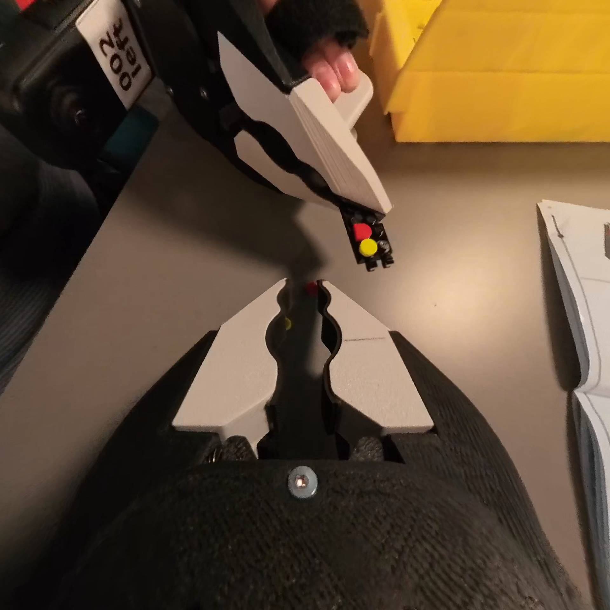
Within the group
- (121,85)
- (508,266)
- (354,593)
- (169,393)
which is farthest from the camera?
(508,266)

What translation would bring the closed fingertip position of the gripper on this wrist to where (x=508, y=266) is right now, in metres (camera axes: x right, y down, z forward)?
(0.134, -0.012, 0.015)

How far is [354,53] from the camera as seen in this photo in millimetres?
228

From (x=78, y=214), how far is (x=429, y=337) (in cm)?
30.7

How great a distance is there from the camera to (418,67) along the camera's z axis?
0.467 feet

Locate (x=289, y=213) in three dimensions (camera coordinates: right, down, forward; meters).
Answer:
(-0.011, -0.062, 0.175)

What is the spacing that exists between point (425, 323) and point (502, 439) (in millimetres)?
71

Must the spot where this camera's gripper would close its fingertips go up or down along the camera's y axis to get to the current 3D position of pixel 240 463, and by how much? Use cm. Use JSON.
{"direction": "down", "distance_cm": 4.6}

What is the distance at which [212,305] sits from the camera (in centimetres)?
15.3

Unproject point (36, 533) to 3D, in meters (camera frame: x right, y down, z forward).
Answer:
(-0.122, 0.104, 0.116)

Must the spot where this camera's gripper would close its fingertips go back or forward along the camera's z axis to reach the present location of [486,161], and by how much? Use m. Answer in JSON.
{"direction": "forward", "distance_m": 0.042}

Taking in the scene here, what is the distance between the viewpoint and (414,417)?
66 millimetres

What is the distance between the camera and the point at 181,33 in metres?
0.12

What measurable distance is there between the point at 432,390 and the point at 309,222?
133 millimetres

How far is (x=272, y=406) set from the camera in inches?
2.83

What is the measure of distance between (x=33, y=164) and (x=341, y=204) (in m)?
0.23

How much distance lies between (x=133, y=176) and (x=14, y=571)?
0.22 m

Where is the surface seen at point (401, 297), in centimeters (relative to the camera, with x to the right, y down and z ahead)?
(6.0, -0.5, 15.9)

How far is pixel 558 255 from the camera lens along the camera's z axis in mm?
164

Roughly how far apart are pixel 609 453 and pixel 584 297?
83 millimetres

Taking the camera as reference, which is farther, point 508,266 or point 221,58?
point 508,266

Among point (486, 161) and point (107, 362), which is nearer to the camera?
point (107, 362)

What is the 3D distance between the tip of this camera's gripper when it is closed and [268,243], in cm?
3.8

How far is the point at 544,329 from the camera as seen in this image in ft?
0.51

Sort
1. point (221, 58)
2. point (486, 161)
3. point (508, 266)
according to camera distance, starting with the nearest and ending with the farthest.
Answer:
point (221, 58) → point (508, 266) → point (486, 161)

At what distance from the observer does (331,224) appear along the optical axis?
0.17m

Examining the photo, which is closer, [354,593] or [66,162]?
[354,593]
